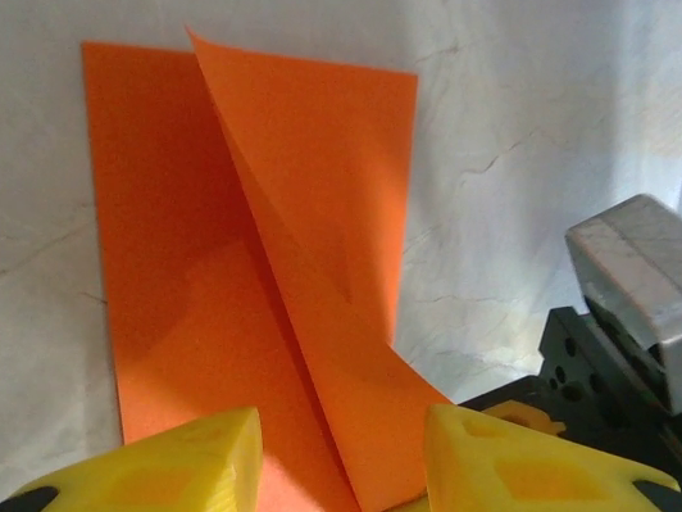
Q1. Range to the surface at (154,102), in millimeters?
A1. 98 millimeters

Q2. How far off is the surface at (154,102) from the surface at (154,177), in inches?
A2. 0.6 inches

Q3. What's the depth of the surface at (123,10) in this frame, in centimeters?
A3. 9.0 centimeters

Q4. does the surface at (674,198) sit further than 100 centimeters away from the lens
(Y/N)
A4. N

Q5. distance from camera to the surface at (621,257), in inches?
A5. 4.9 inches

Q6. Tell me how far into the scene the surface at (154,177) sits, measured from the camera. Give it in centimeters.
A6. 10.2 centimeters

